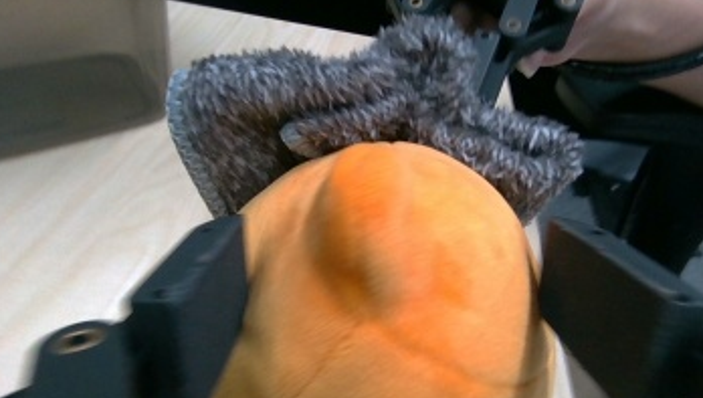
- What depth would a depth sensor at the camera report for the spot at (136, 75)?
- 29.3 cm
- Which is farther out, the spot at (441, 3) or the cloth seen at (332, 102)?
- The spot at (441, 3)
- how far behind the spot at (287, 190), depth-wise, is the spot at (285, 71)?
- 2.1 cm
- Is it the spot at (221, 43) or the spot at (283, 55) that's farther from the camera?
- The spot at (221, 43)
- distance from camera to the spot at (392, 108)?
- 12.3 cm
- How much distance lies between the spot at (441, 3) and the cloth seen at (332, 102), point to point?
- 8.7 cm
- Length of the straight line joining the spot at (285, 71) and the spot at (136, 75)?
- 21.7 cm
